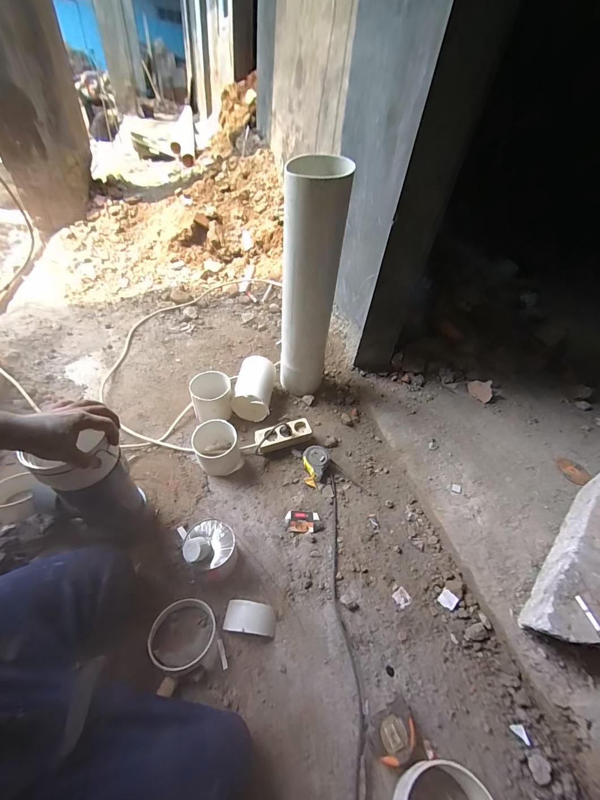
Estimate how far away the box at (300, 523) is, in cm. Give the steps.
Edges: (284, 520), (320, 523)
Actual size ≈ 8.8 cm
Size in pixels = sqrt((320 - 284)^2 + (523 - 520)^2) = 36 px
Focal length ≈ 330 px
Distance = focal length * actual size / size in pixels = 330 * 8.8 / 36 = 80.7 cm
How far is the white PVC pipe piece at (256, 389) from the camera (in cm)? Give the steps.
Edges: (260, 356), (247, 421)
Actual size ≈ 21.3 cm
Size in pixels = sqrt((260 - 247)^2 + (421 - 356)^2) = 66 px
Distance = focal length * actual size / size in pixels = 330 * 21.3 / 66 = 106.5 cm
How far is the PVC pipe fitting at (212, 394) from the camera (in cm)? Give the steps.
Edges: (209, 370), (209, 420)
Actual size ≈ 15.0 cm
Size in pixels = 420 - 370 = 50 px
Distance = focal length * actual size / size in pixels = 330 * 15.0 / 50 = 99.0 cm
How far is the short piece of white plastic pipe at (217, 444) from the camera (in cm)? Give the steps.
Edges: (217, 419), (217, 477)
Actual size ≈ 15.2 cm
Size in pixels = 477 - 419 = 58 px
Distance = focal length * actual size / size in pixels = 330 * 15.2 / 58 = 86.5 cm
